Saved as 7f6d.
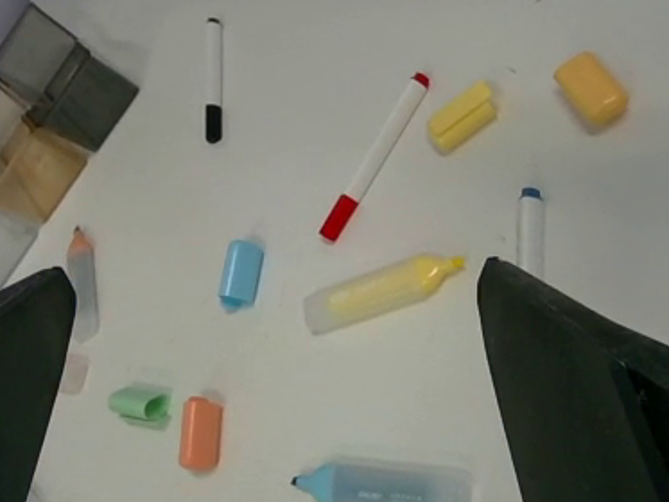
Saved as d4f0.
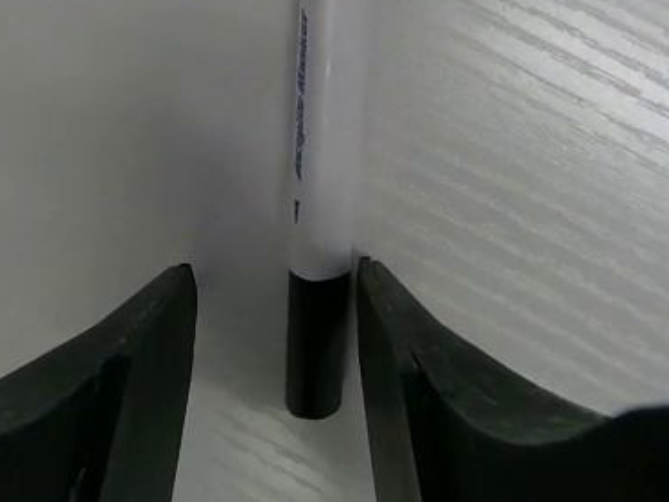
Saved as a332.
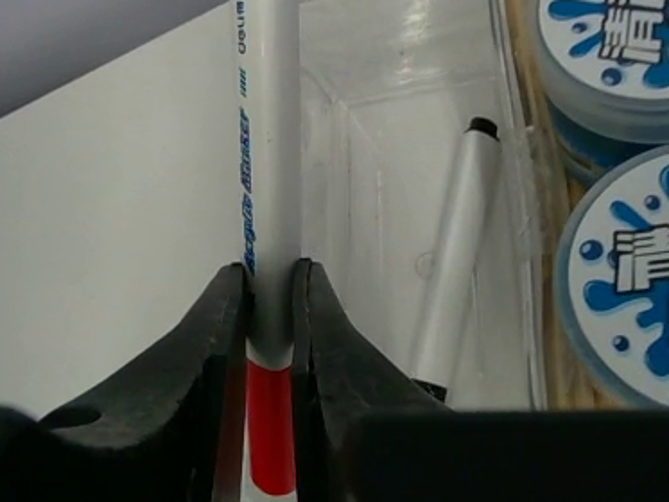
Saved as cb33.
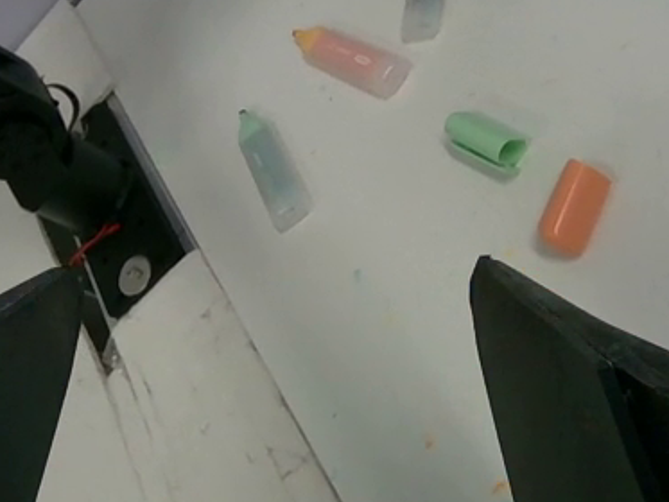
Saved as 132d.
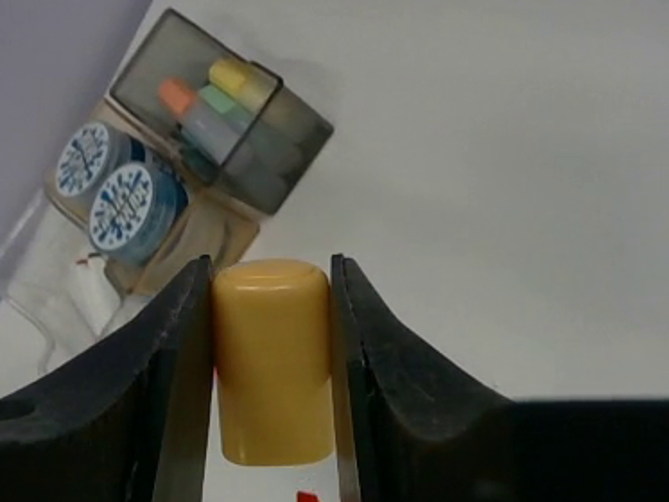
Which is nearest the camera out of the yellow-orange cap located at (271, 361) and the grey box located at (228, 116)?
yellow-orange cap
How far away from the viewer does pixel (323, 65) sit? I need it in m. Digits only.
0.489
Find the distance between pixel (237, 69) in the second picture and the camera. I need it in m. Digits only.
0.142
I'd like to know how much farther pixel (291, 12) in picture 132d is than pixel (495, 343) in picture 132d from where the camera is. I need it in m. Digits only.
0.170
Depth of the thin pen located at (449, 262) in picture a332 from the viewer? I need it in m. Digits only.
0.240
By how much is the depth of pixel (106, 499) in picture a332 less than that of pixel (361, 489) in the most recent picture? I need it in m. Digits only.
0.025
